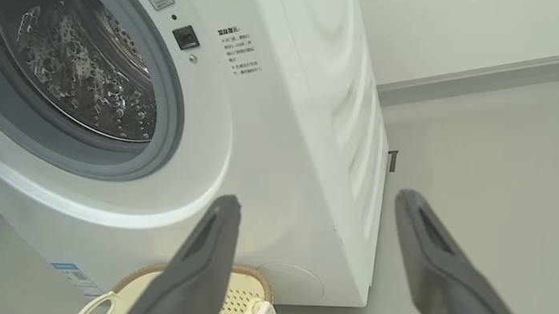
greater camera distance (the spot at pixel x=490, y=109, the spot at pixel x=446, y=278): the spot at pixel x=490, y=109
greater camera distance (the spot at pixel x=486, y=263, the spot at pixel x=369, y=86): the spot at pixel x=369, y=86
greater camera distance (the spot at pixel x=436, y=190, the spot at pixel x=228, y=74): the spot at pixel x=436, y=190
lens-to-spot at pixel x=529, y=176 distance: 720 mm
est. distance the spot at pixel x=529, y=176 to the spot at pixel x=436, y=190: 175 mm
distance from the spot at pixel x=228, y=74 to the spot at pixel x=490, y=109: 781 mm
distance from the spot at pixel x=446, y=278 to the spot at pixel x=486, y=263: 613 mm
